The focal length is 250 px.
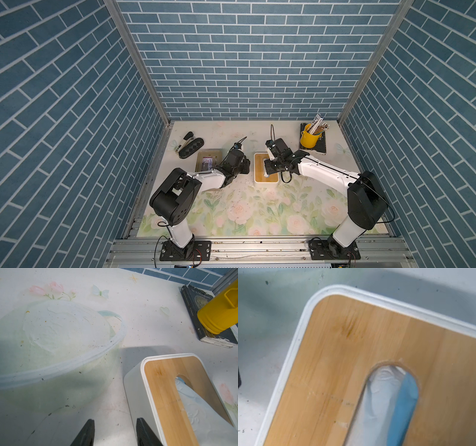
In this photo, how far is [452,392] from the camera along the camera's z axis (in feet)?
0.434

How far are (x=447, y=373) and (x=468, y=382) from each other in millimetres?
11

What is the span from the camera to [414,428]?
128 mm

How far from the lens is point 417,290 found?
21.4 centimetres

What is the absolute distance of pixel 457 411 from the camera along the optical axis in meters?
0.129

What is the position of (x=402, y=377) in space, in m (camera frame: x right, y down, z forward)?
(0.024, 0.011, 0.135)

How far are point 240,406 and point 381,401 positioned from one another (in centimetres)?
13.4

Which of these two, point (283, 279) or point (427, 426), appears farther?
point (283, 279)

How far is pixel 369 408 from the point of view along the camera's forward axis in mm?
129

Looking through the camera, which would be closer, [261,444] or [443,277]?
[261,444]

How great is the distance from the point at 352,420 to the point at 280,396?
0.043m

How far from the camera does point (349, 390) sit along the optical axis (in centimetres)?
13.6

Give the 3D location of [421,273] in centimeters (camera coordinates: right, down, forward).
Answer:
(5.1, -6.0, 21.7)

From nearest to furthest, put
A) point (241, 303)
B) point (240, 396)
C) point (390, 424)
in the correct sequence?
point (390, 424) < point (240, 396) < point (241, 303)

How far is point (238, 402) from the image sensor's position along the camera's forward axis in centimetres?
20.3

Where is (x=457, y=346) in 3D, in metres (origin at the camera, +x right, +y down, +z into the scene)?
(0.053, -0.004, 0.138)

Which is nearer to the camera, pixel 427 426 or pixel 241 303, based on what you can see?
pixel 427 426

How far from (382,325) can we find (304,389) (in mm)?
55

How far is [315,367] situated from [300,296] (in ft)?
0.329

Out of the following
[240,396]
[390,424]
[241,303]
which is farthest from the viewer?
[241,303]

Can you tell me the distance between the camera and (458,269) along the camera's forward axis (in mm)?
215

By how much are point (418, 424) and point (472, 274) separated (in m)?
0.137

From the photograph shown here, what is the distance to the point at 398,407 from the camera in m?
0.129
